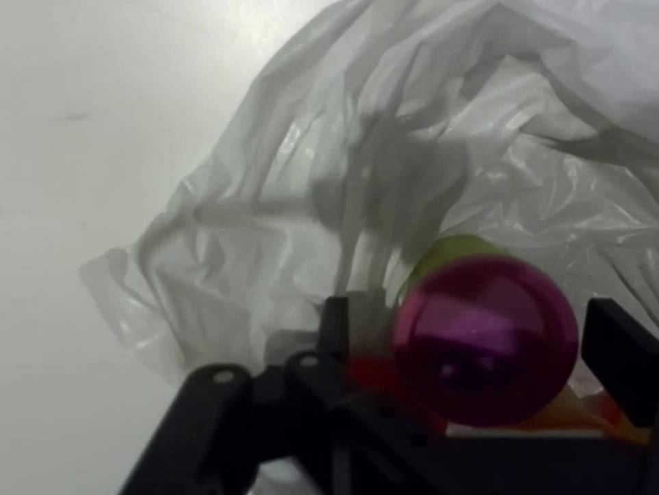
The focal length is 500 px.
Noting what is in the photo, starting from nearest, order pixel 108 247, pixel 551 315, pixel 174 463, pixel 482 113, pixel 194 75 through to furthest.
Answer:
pixel 174 463, pixel 551 315, pixel 482 113, pixel 194 75, pixel 108 247

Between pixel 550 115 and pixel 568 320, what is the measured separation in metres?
0.062

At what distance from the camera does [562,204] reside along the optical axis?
168 mm

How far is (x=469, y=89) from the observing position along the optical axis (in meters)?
0.153

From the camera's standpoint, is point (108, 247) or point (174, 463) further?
point (108, 247)

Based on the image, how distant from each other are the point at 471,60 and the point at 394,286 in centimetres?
7.7

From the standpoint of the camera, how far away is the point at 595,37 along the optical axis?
0.117 m

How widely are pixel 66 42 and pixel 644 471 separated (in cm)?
20.7

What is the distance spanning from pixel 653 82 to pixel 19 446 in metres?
0.280

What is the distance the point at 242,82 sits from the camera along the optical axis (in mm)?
180

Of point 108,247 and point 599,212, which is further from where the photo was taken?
point 108,247

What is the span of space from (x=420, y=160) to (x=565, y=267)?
0.225ft

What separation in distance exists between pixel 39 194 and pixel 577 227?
0.652ft

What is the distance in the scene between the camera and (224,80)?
0.181 metres

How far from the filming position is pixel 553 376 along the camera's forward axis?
0.134 metres

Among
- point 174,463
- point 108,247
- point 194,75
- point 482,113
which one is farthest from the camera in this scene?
point 108,247

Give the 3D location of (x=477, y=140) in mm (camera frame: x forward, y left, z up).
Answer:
(154, -46, 33)

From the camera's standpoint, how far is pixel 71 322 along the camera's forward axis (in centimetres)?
21.5

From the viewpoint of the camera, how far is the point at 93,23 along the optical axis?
7.15 inches

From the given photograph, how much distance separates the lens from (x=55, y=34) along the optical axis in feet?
0.605

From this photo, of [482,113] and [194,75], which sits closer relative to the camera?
[482,113]

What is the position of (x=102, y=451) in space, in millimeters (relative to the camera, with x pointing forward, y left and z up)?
(233, 100, -90)

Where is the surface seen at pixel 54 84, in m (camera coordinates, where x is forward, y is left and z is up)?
(0.189, 0.097, 0.058)
